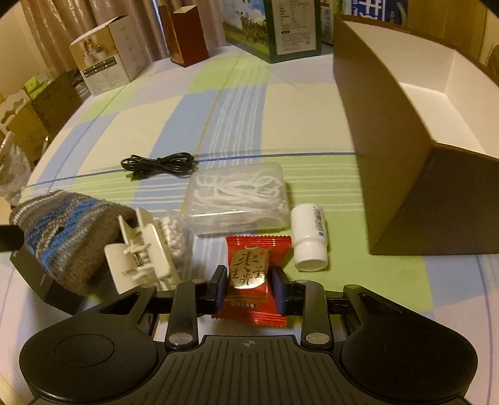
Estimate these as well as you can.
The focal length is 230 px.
**If the items were numbered upward starting from the bottom of the picture, which of the red snack packet located at 248,302 or the white bottle located at 307,217 gets the smaller number?**
The red snack packet.

**When handing tools across in bottom-to-top image order, which of the white bottle located at 307,217 or the red snack packet located at 248,302 passes over last?**
The white bottle.

